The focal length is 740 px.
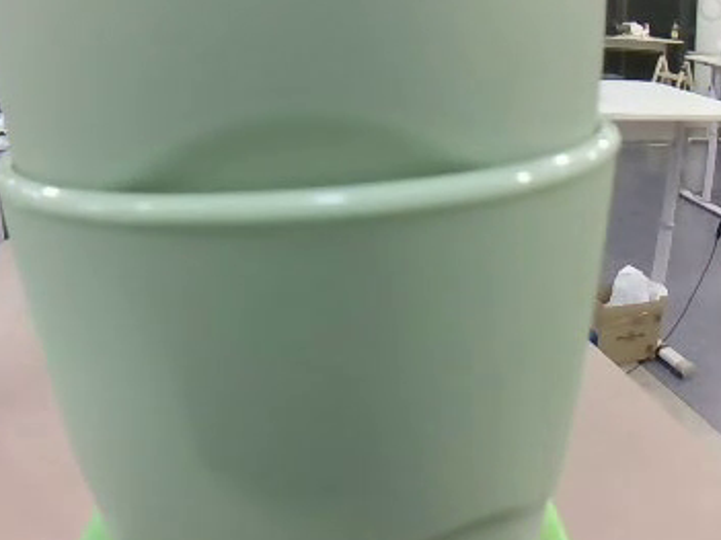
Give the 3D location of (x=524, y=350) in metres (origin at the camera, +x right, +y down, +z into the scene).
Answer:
(0.016, 0.008, 0.069)

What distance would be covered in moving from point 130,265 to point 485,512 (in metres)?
0.047

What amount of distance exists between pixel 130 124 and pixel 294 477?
1.42 inches

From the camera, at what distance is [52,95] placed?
5.8 cm

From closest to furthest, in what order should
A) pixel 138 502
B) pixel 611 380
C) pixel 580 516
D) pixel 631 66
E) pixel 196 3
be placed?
pixel 196 3 < pixel 138 502 < pixel 580 516 < pixel 611 380 < pixel 631 66

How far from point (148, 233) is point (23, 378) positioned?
61.1 centimetres

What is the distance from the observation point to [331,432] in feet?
0.215

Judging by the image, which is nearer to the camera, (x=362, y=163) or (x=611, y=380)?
(x=362, y=163)

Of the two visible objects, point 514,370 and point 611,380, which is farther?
point 611,380

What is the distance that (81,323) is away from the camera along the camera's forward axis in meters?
0.066

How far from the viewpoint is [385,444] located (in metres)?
0.067

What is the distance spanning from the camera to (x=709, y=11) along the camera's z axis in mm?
5000

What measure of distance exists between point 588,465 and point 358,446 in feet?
1.546

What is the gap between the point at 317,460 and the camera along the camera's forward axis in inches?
2.64

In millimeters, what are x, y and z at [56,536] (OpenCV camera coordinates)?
(-189, 170, 413)

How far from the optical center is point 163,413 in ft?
0.218

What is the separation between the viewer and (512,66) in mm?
57

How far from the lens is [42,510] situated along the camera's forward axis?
43.6 cm

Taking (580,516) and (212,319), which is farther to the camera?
(580,516)

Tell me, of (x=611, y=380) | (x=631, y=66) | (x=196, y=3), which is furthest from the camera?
(x=631, y=66)

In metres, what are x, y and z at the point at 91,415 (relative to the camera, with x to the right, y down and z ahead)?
(-0.028, 0.016, 0.073)

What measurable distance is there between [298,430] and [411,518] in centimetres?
1.7

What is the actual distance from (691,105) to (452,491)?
7.524 feet
